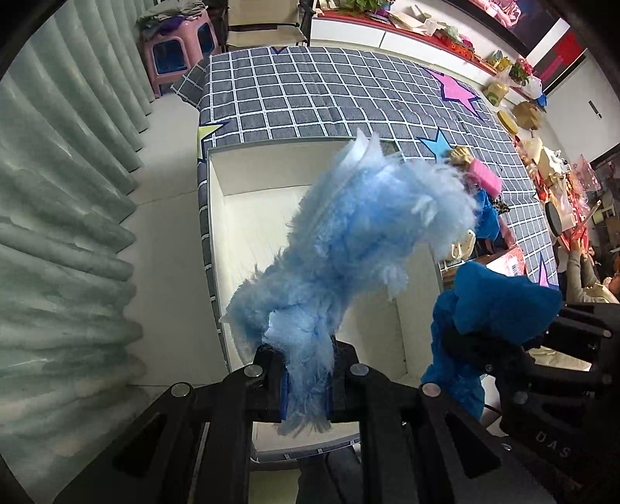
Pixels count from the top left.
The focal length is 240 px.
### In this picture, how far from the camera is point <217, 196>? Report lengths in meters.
0.228 meters from the camera.

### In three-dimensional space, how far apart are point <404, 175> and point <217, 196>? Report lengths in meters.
~0.196 meters

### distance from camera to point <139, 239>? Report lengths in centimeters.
It's about 77.8 centimeters away.

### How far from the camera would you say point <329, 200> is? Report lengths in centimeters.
8.6 centimeters or so.

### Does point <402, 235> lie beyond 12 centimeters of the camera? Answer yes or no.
No.

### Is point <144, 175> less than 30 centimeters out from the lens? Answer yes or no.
No.

